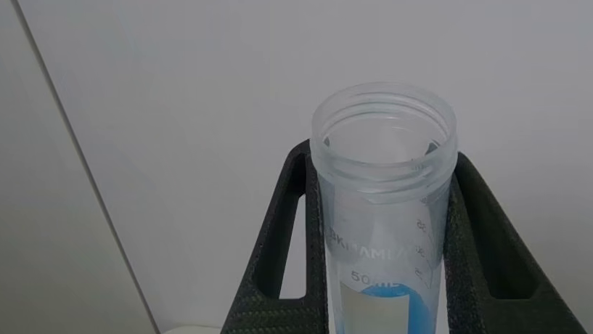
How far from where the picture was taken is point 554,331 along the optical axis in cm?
6.7

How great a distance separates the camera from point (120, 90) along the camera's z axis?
0.337m

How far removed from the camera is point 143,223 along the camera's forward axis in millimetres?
395

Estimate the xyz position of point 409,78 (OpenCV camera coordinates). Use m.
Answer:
(0.065, -0.050, 0.263)

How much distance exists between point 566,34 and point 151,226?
327 mm

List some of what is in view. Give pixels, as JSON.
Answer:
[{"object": "clear test tube", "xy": [382, 216]}]

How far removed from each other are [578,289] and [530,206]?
0.230 feet

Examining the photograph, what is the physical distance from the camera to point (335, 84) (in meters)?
0.280

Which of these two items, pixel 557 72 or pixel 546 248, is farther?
pixel 546 248

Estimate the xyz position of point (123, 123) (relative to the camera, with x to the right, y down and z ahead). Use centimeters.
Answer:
(-12.3, -3.1, 35.0)

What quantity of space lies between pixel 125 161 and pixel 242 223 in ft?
0.328

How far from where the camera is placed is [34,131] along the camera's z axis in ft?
1.274

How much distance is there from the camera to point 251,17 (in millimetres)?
278

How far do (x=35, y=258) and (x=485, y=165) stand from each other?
0.429 meters

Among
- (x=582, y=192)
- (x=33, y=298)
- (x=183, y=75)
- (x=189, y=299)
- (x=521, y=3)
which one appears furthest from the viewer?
(x=33, y=298)

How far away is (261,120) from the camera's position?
31.0cm

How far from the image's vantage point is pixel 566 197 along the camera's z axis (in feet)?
0.859

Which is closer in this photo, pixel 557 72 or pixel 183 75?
pixel 557 72
